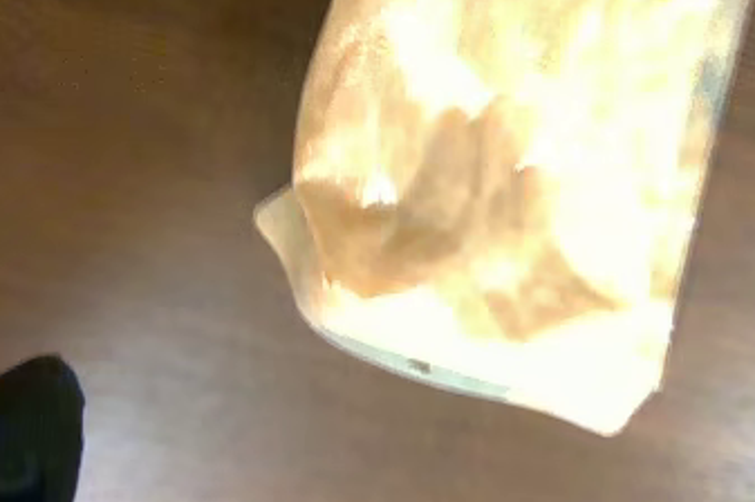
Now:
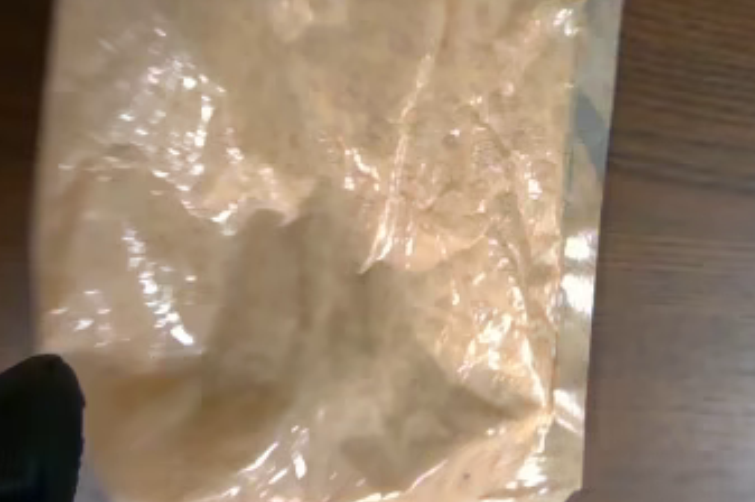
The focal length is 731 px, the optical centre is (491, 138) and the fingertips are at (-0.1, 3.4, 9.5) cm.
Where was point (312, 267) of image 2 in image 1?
[485, 154]
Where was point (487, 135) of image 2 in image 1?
[630, 77]
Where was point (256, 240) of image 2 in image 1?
[449, 127]
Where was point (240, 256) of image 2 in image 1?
[437, 135]
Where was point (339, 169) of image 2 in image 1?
[515, 84]
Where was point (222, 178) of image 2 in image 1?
[438, 73]
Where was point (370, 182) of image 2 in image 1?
[537, 98]
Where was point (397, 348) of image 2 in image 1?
[536, 233]
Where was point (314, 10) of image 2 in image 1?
out of view
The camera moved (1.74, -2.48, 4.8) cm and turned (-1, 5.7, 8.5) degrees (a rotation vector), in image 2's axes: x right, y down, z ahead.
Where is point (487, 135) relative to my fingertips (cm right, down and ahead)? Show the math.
Same point in image 1: (630, 77)
Lens distortion: small
Corrected for the turn = (630, 77) rotated by (1, -5.7, -8.5) degrees = (545, 51)
Shift in y = 51 - 135 = -84 px
Pixels from centre = 51 - 138 = -87 px
Depth = (focal length * move down - pixels from centre * move ahead) / shift = (731 * (-2.48) - (-87) * 4.8) / (-84) = (-1812.88 - (-417.6)) / (-84) = -1395.28 / (-84) = 16.6 cm
Right of the camera = (x - centre x) * depth / focal length = (487 - 491) * 16.6 / 731 = -0.1 cm
Down from the camera = (y - centre y) * depth / focal length = (135 - 138) * 16.6 / 731 = -0.1 cm
From the fingertips = (right, down, depth) - fingertips = (-0.1, -0.1, 16.6) - (-0.1, 3.4, 9.5) = (0.0, -3.5, 7.1) cm
Would the fingertips close on that exact spot? no
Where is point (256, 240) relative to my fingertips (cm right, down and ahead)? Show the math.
Same point in image 1: (449, 127)
Lens distortion: small
Corrected for the turn = (449, 127) rotated by (1, -5.7, -8.5) degrees = (373, 126)
Shift in x = 373 - 256 = 117 px
Pixels from centre = 373 - 491 = -118 px
Depth = (focal length * move right - pixels from centre * move ahead) / shift = (731 * 1.74 - (-118) * 4.8) / 117 = (1271.94 - (-566.4)) / 117 = 1838.34 / 117 = 15.7 cm
Right of the camera = (x - centre x) * depth / focal length = (256 - 491) * 15.7 / 731 = -5.0 cm
Down from the camera = (y - centre y) * depth / focal length = (240 - 138) * 15.7 / 731 = 2.2 cm
From the fingertips = (right, down, depth) - fingertips = (-5.0, 2.2, 15.7) - (-0.1, 3.4, 9.5) = (-4.9, -1.2, 6.2) cm
Would the fingertips close on that exact spot? no
